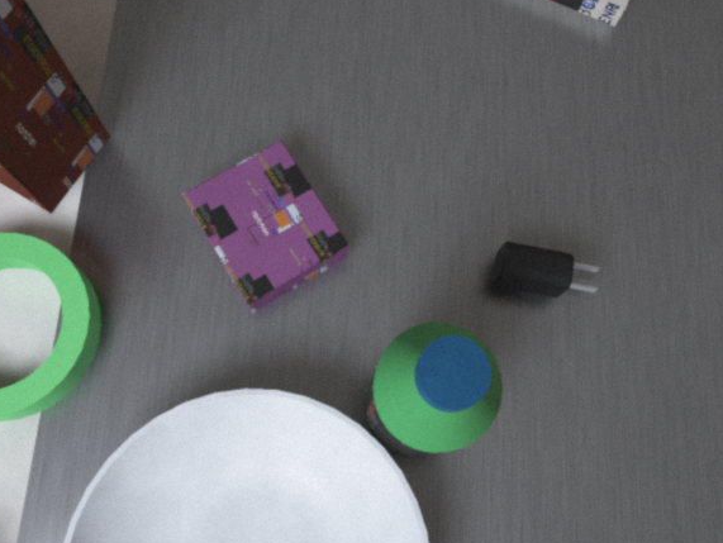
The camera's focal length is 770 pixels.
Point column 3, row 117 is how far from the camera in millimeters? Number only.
379

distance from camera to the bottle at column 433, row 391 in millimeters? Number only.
309

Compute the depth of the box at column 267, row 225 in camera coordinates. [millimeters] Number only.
450

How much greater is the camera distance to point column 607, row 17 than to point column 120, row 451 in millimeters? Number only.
122

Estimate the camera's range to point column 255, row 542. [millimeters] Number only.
427

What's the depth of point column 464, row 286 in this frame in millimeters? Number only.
474

